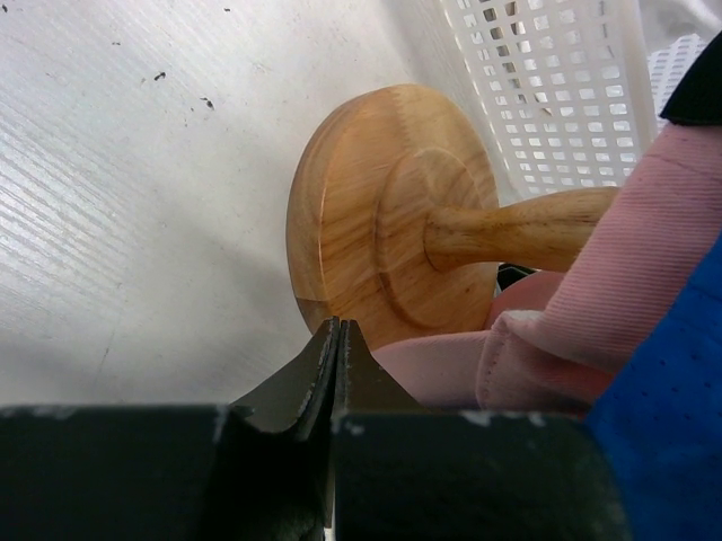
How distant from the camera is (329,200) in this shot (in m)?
0.18

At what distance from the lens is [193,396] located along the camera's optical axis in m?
0.16

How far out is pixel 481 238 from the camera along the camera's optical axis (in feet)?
0.64

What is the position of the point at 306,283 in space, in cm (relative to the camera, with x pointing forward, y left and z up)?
(18.5, 2.2, -0.3)

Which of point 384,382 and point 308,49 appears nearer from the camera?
point 384,382

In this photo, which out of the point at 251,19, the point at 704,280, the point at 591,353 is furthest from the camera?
the point at 251,19

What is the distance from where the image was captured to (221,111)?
0.17 m

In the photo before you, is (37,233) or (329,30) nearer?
(37,233)

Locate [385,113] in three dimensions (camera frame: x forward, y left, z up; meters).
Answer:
(0.197, -0.012, 0.072)

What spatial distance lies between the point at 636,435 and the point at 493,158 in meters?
0.26

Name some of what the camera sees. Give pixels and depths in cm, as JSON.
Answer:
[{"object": "pink cap", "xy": [632, 258], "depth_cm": 8.1}, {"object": "tipped wooden stand", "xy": [372, 213], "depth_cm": 19.2}]

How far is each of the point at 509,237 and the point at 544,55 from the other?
0.12 metres

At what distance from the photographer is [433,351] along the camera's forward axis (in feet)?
0.48

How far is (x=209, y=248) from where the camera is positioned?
6.45 inches

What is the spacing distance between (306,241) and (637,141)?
18.0cm

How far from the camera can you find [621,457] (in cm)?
7.8

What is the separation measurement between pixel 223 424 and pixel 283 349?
0.525 ft

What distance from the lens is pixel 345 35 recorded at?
207 millimetres
